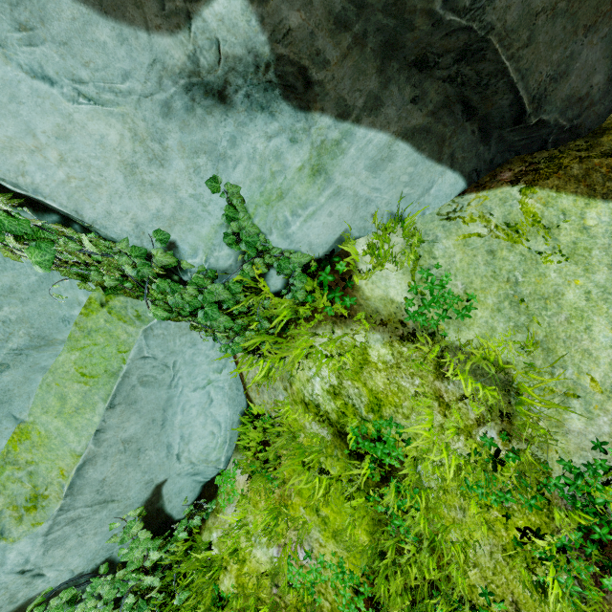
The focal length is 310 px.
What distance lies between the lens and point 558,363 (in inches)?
97.4

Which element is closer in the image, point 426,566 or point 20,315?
point 426,566

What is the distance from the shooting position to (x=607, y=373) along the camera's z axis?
2357 millimetres

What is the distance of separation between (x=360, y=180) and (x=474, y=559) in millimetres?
3505

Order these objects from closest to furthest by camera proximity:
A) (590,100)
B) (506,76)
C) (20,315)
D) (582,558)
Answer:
(506,76)
(582,558)
(590,100)
(20,315)

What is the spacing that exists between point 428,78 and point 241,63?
54.3 inches

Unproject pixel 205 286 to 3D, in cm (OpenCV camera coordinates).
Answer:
(-92, -18, 280)

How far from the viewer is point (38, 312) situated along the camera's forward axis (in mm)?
3145

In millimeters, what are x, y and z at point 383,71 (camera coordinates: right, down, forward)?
(570, -1716, 2236)

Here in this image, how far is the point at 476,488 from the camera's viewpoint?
2.74 m

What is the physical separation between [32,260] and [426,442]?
337cm

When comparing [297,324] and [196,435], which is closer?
[297,324]

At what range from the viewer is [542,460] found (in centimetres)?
249

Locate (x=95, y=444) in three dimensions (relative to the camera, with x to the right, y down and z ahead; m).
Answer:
(-2.19, 1.43, 3.17)

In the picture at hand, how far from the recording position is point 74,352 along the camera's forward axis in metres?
3.30

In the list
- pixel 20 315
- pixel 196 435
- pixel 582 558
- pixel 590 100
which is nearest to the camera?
pixel 582 558

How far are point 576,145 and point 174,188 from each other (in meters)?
3.44

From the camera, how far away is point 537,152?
2795 millimetres

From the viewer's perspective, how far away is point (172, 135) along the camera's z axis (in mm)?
2357

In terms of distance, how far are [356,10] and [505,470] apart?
3.51 metres

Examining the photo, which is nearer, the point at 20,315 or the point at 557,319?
the point at 557,319

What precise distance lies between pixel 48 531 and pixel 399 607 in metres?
3.39

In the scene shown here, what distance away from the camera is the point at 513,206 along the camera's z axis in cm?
270
